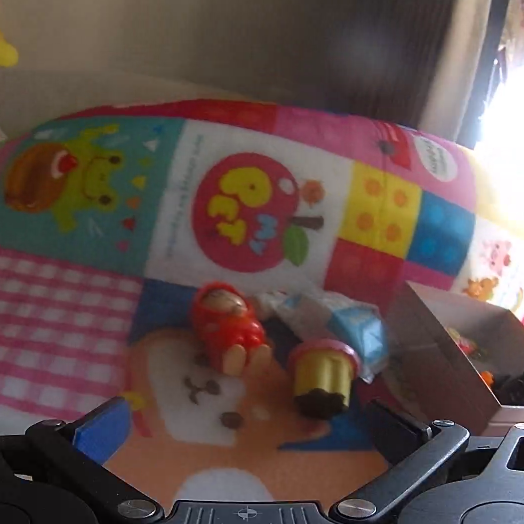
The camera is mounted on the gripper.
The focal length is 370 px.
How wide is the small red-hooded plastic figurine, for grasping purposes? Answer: 45 millimetres
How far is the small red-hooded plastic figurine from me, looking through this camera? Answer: 274 millimetres
